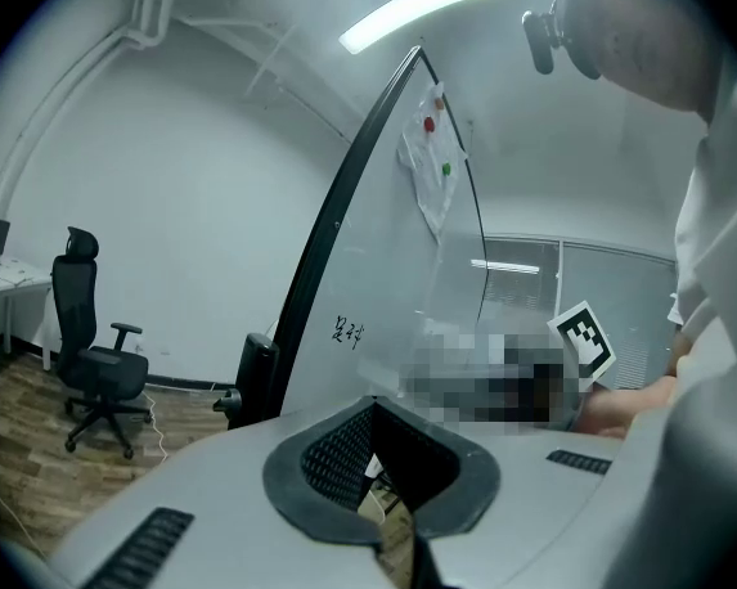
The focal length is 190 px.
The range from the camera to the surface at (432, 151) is 11.8 in.
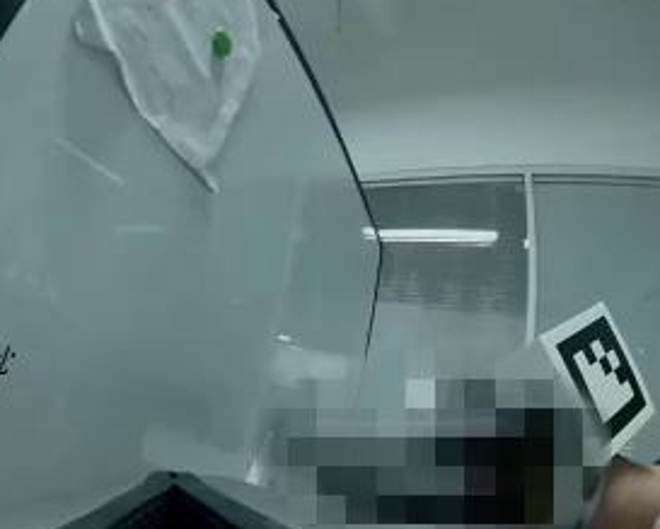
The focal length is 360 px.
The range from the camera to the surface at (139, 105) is 9.9 in.
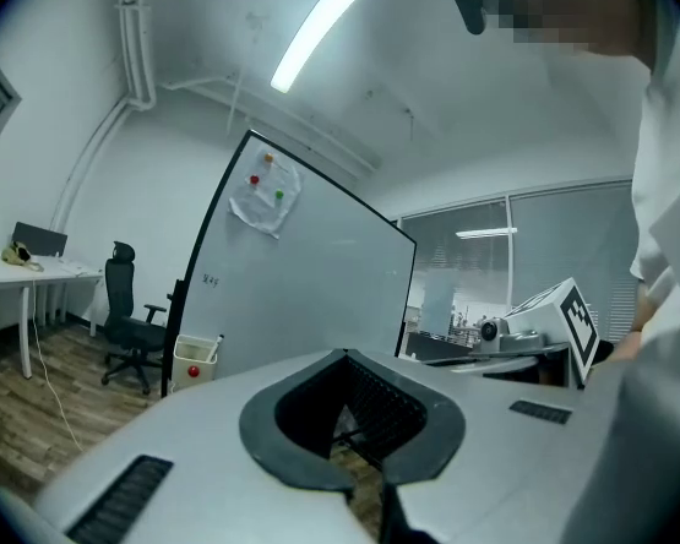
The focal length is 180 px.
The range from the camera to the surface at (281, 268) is 26.1 in.
